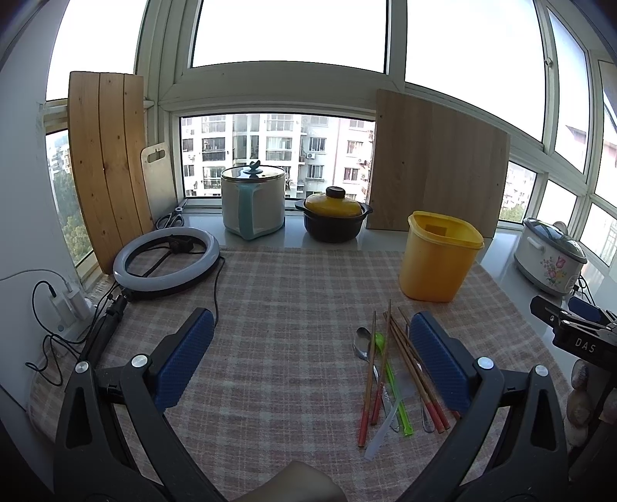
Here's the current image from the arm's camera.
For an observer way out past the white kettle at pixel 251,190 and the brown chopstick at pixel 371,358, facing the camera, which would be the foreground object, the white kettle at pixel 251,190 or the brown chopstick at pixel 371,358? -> The white kettle.
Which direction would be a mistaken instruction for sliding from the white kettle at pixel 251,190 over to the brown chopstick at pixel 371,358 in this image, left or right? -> Left.
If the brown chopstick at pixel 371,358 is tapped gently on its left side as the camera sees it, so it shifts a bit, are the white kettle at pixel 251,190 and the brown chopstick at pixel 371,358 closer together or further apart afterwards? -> Further apart.
